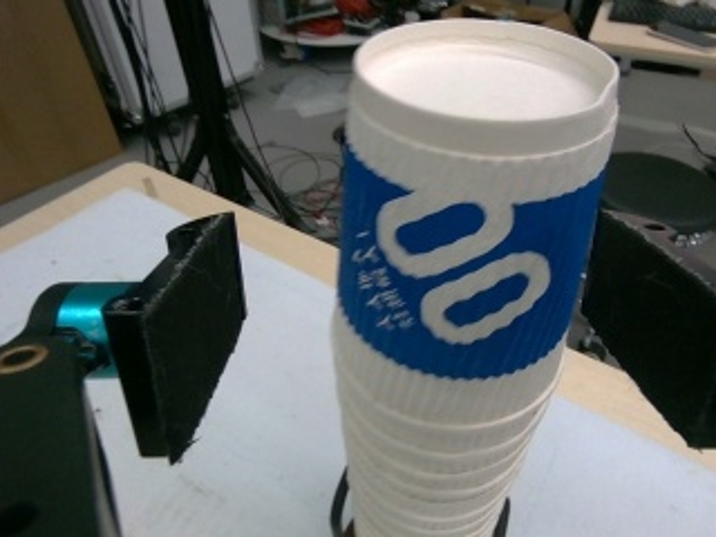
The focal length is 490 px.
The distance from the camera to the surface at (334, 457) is 41.3 cm.
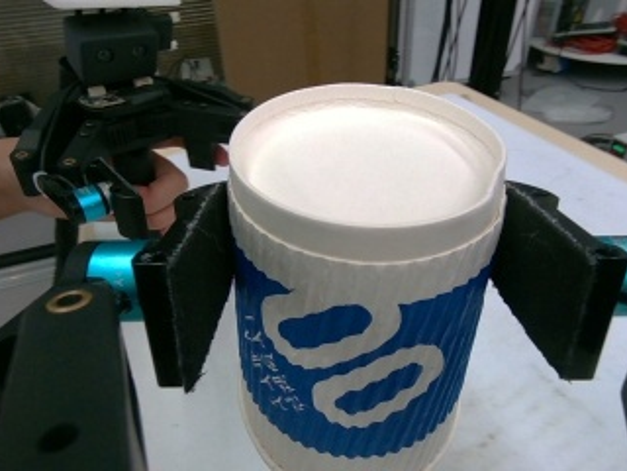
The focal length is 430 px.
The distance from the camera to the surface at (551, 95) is 225.1 cm.
